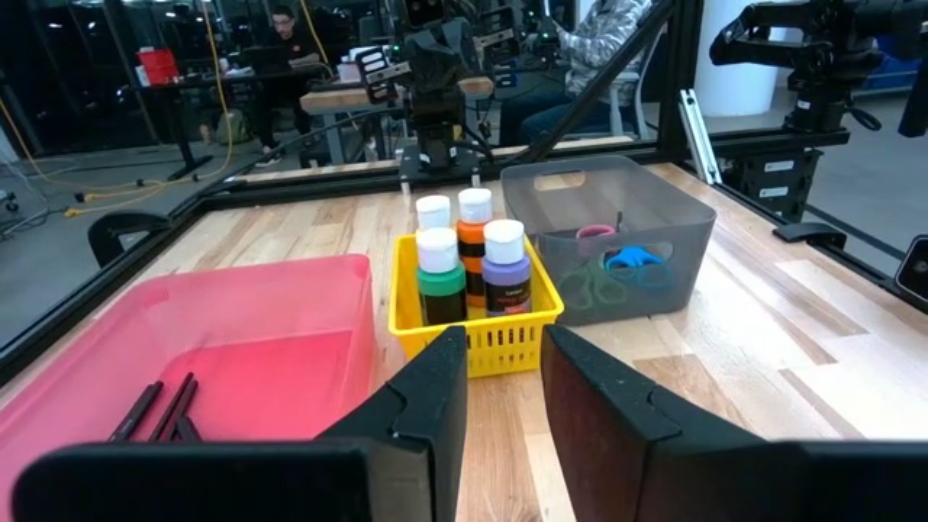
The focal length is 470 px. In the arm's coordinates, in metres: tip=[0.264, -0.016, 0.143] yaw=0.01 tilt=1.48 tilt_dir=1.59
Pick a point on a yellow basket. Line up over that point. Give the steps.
Yellow basket: pixel (503, 338)
Spot straight below the gripper: below the picture
Offset right in the picture ≈ 0.002 m
Offset up in the picture ≈ 0.171 m
Picture right, in the arm's axes = (cos(yaw), sin(yaw)) = (cos(0.01), sin(0.01)) = (1.000, 0.010)
Picture up, in the arm's axes = (-sin(yaw), cos(yaw)) = (-0.010, 1.000)
Move = offset right × picture right + offset up × picture up = 0.002 × (1.000, 0.010) + 0.171 × (-0.010, 1.000) = (0.000, 0.171) m
New position = tip + move = (0.264, -0.016) + (0.000, 0.171) = (0.264, 0.155) m
Distance to move = √(0.000² + 0.171²) = 0.171 m
Lined up before the move (within 0.02 m)? 0.171 ≥ 0.02, so no
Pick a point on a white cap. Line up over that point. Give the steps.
White cap: pixel (503, 231)
Spot straight below the gripper: below the picture
Offset right in the picture ≈ 0.008 m
Offset up in the picture ≈ 0.200 m
Picture right, in the arm's axes = (cos(yaw), sin(yaw)) = (cos(0.01), sin(0.01)) = (1.000, 0.010)
Picture up, in the arm's axes = (-sin(yaw), cos(yaw)) = (-0.010, 1.000)
Move = offset right × picture right + offset up × picture up = 0.008 × (1.000, 0.010) + 0.200 × (-0.010, 1.000) = (0.006, 0.200) m
New position = tip + move = (0.264, -0.016) + (0.006, 0.200) = (0.270, 0.184) m
Distance to move = √(0.006² + 0.200²) = 0.200 m
Lined up before the move (within 0.02 m)? 0.200 ≥ 0.02, so no
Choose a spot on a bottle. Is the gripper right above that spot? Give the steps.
Bottle: pixel (508, 266)
Spot straight below the gripper: below the picture
Offset right in the picture ≈ 0.009 m
Offset up in the picture ≈ 0.194 m
Picture right, in the arm's axes = (cos(yaw), sin(yaw)) = (cos(0.01), sin(0.01)) = (1.000, 0.010)
Picture up, in the arm's axes = (-sin(yaw), cos(yaw)) = (-0.010, 1.000)
Move = offset right × picture right + offset up × picture up = 0.009 × (1.000, 0.010) + 0.194 × (-0.010, 1.000) = (0.007, 0.194) m
New position = tip + move = (0.264, -0.016) + (0.007, 0.194) = (0.271, 0.178) m
Distance to move = √(0.007² + 0.194²) = 0.194 m
Lined up (within 0.02 m)? 0.194 ≥ 0.02, so no
